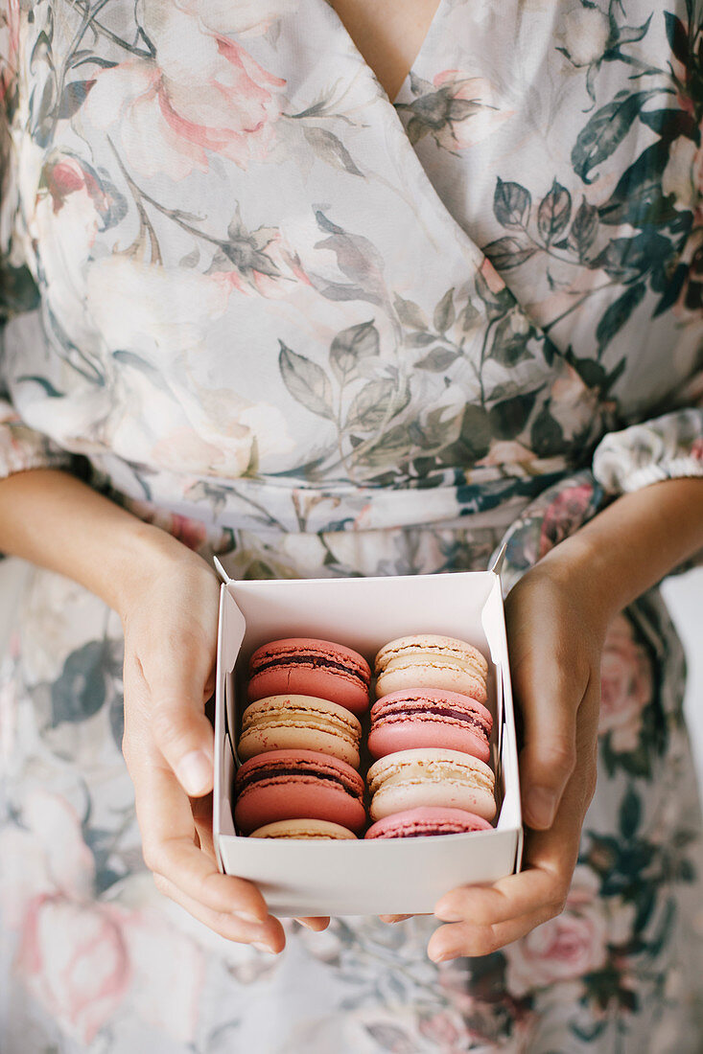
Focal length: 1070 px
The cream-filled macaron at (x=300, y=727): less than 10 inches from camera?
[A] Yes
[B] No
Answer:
B
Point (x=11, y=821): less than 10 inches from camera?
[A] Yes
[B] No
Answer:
B
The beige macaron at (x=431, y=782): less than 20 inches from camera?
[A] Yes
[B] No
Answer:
A
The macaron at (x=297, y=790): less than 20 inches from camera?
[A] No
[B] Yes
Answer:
B
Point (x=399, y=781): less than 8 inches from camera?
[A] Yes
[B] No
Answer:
B
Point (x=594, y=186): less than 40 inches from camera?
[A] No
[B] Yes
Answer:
B
